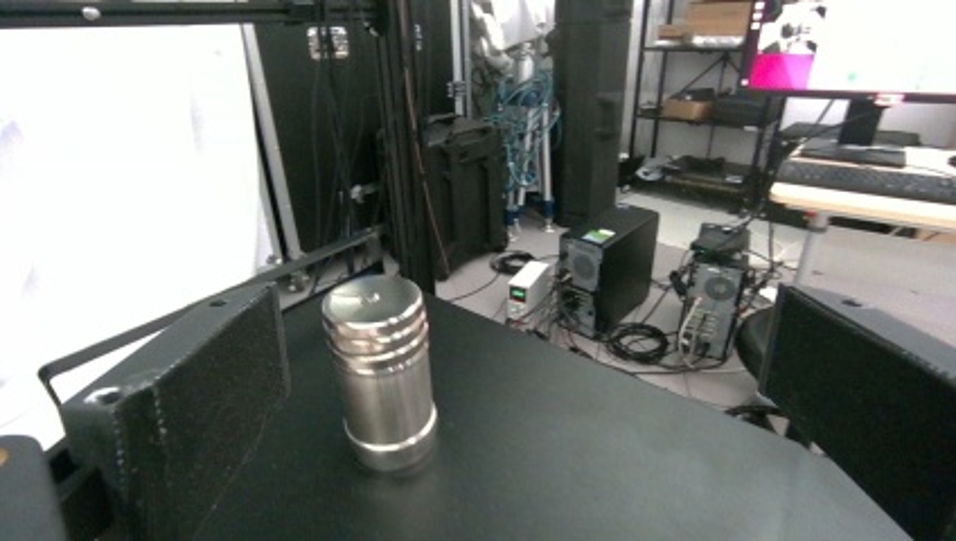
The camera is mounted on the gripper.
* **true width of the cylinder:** 36 mm
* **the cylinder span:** 91 mm
